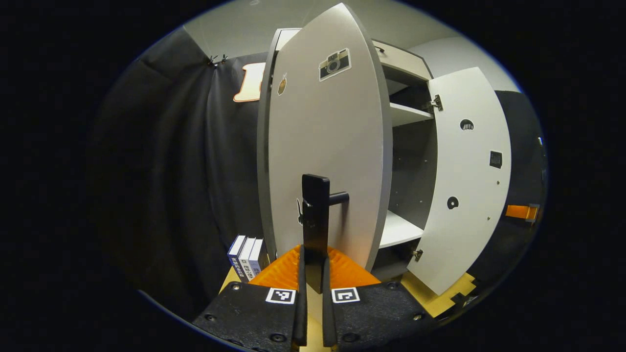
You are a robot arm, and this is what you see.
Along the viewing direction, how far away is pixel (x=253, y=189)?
699 millimetres
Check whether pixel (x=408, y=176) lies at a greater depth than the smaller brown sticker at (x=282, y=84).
Yep
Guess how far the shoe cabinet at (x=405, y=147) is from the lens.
524 millimetres
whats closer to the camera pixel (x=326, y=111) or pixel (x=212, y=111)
Pixel (x=326, y=111)
